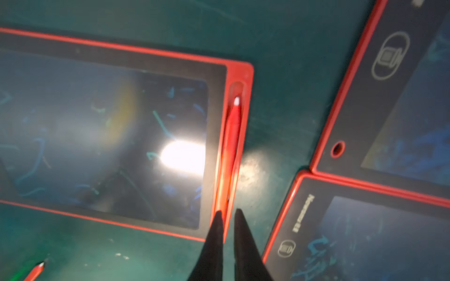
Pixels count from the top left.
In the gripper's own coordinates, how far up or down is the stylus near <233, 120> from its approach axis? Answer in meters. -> 0.050 m up
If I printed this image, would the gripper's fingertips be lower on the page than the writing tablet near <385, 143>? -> Yes
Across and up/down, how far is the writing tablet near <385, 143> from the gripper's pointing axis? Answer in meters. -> 0.096 m right / 0.037 m up
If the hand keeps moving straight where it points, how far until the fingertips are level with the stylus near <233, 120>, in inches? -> Approximately 1.2 in
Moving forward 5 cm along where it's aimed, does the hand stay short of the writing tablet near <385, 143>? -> No
